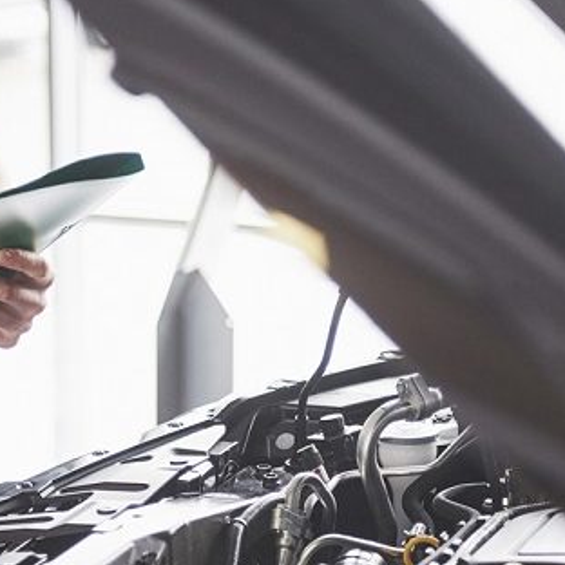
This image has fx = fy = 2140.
**Question:** Is the gap between the camera and the ribbed hose seen at (314,553) smaller than 2.1 m?
[a] No [b] Yes
**Answer:** b

**Question:** I'm checking: the black hose seen at (319,368) further than 1.1 m from the camera?
[a] Yes [b] No
**Answer:** a

**Question:** For this image, determine the depth of the spot at (564,116).
[a] 0.13 m [b] 0.57 m [c] 1.18 m [d] 0.27 m
**Answer:** c

**Question:** Is the spot at (250,31) nearer than 2 m to the camera or not?
[a] Yes [b] No
**Answer:** a

**Question:** Answer this for the image: the spot at (411,274) closer to the camera than the spot at (392,517)?
[a] Yes [b] No
**Answer:** a

